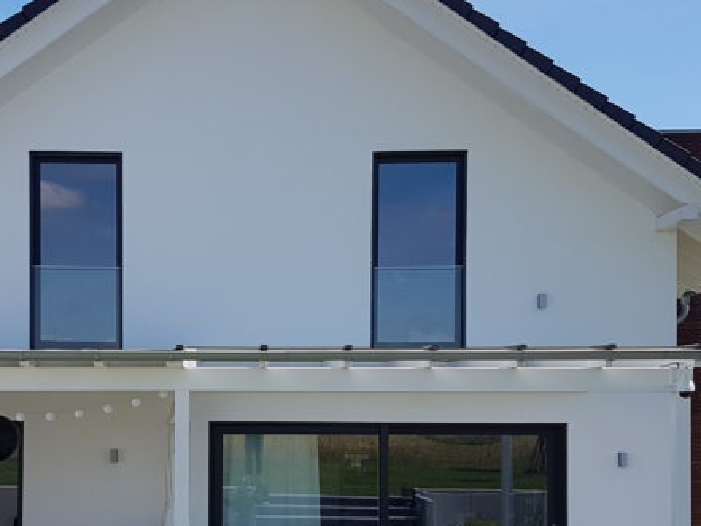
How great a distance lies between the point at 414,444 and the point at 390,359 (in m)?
2.73

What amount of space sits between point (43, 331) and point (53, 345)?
0.20 m

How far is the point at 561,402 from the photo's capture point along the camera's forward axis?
1154 cm

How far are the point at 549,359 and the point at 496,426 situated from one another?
234 cm

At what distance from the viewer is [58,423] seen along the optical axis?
11046 mm

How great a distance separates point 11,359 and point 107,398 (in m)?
2.78

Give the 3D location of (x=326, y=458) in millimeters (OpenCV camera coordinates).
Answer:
(-286, 2300, 11373)

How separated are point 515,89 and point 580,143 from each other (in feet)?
3.35

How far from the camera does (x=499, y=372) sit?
9.63 m

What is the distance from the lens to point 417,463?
11.4 metres

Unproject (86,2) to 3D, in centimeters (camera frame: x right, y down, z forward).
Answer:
(-289, -281, 1083)

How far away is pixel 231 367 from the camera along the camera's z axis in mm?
9007

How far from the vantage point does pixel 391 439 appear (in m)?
11.4

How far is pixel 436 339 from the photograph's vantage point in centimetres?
1151

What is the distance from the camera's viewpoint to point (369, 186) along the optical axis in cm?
1156

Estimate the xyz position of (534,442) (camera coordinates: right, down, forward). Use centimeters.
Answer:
(214, 213, 1162)

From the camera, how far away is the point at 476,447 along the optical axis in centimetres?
1154

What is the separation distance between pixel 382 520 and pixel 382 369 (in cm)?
262
